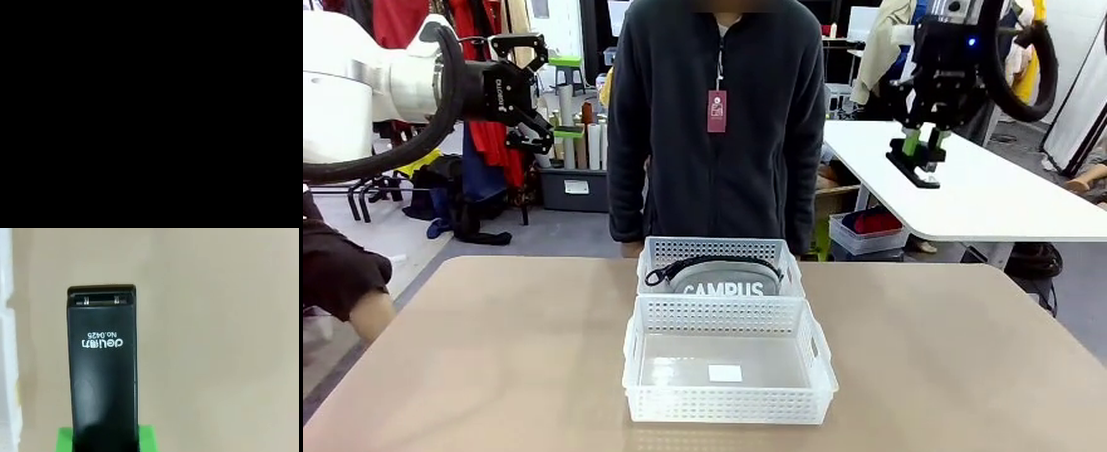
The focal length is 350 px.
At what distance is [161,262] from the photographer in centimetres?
46.8

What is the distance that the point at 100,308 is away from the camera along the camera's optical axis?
12.3 cm

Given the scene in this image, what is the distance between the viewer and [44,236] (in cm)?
44.2

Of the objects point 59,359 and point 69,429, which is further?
point 59,359

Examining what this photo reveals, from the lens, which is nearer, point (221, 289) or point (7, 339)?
point (7, 339)

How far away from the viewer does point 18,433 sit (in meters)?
0.458

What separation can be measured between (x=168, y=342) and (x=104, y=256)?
150mm

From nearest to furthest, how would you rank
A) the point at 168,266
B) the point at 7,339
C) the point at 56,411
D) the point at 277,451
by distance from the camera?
the point at 7,339, the point at 168,266, the point at 56,411, the point at 277,451

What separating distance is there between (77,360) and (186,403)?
42.9 cm

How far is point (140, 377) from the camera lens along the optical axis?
1.691 ft

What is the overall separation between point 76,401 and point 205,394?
1.399ft

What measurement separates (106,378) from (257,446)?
1.703 feet

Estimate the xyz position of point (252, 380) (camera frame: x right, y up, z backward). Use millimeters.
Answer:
(162, -63, -534)

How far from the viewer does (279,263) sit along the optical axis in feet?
1.582

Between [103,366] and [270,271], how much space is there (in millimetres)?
422

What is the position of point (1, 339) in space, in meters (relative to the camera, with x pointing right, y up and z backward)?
(-0.213, 0.001, -0.476)

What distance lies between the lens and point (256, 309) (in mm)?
500

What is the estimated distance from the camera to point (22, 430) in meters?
0.526

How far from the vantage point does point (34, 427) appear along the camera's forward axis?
526mm

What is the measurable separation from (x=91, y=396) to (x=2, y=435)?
43.6 centimetres

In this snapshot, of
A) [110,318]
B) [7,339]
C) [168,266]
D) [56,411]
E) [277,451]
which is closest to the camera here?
[110,318]

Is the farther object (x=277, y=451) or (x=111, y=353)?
(x=277, y=451)

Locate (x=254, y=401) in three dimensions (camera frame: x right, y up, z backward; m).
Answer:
(0.170, -0.097, -0.546)
